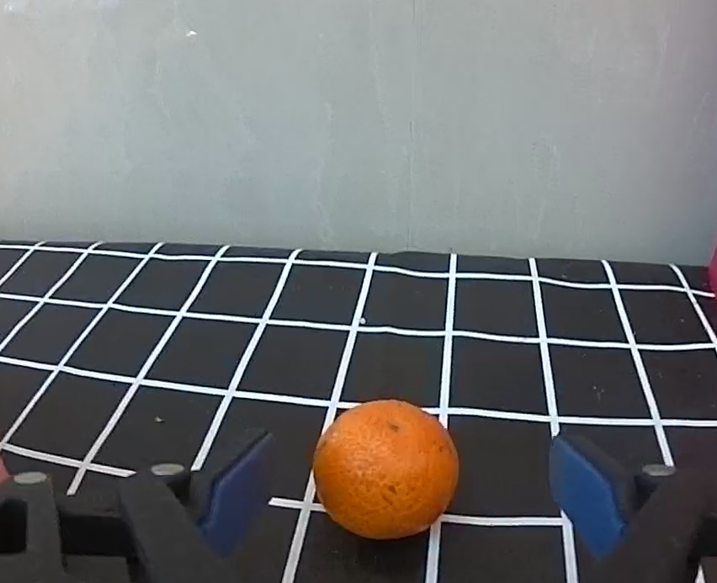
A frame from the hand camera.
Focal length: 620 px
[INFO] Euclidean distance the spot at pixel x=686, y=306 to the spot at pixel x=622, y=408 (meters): 0.086
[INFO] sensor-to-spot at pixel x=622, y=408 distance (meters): 0.209
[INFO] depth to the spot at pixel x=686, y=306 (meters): 0.263
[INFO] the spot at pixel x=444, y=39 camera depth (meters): 0.290
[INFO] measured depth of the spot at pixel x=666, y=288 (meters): 0.277
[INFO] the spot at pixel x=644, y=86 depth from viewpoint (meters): 0.283
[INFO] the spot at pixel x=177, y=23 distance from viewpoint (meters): 0.304
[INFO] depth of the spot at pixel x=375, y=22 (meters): 0.291
